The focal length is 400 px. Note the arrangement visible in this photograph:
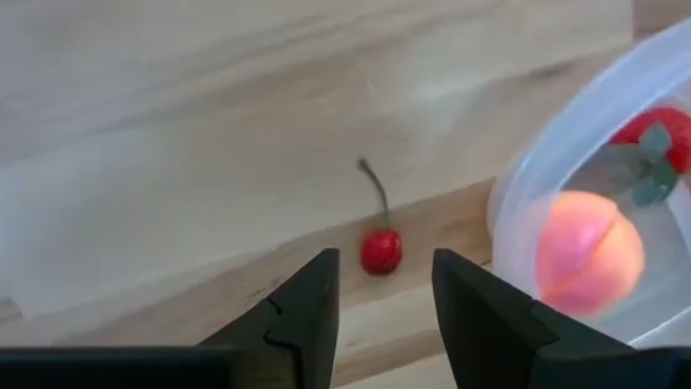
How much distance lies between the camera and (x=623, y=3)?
0.167 m

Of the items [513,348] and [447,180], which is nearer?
[513,348]

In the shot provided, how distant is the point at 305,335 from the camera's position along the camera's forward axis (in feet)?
0.200

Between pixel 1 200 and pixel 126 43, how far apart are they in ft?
0.264

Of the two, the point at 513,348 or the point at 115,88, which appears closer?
the point at 513,348

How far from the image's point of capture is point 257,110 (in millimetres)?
162

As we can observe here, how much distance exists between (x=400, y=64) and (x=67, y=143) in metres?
0.136

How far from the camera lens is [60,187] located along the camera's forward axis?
0.529ft

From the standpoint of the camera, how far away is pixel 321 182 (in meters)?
0.174

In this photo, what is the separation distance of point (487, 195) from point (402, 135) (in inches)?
2.00

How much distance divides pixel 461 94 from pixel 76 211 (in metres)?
0.168

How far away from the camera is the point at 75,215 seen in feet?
0.541

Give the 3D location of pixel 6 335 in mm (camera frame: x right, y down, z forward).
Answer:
(-148, 62, 175)

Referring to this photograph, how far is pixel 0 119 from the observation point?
5.99 inches

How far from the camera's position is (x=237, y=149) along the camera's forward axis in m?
0.166

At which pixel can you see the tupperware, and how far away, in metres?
[648,209], 0.193 metres

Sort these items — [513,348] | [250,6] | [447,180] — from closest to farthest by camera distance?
[513,348], [250,6], [447,180]

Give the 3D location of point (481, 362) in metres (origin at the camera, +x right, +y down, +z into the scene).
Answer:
(0.026, 0.033, 0.075)
